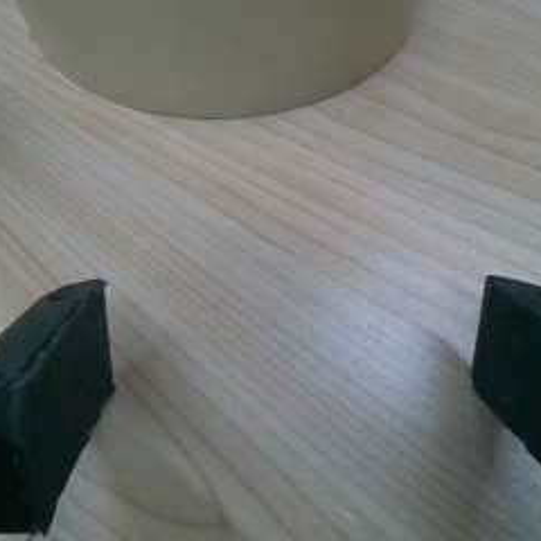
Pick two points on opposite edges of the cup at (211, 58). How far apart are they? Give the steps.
True span ~ 9.9 cm
Edges: (50, 58), (386, 58)
Span in pixels = 386 - 50 = 336 px
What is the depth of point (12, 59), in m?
0.153
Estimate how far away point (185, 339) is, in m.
0.108
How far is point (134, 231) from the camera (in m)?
0.121
